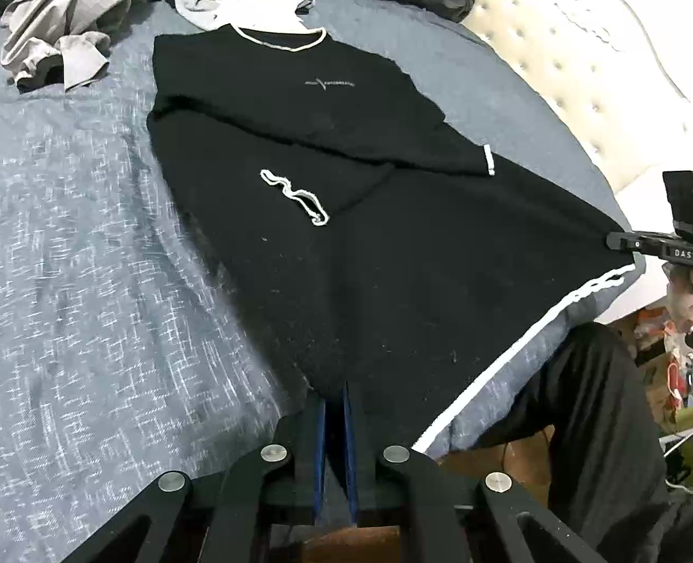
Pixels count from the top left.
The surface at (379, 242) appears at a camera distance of 279 millimeters.
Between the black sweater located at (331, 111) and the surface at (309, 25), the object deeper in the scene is the surface at (309, 25).
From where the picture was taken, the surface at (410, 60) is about 630 millimeters away.
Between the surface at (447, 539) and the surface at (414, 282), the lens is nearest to the surface at (447, 539).
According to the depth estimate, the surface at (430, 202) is 342 millimeters from the camera.
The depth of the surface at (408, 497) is 63 millimeters.
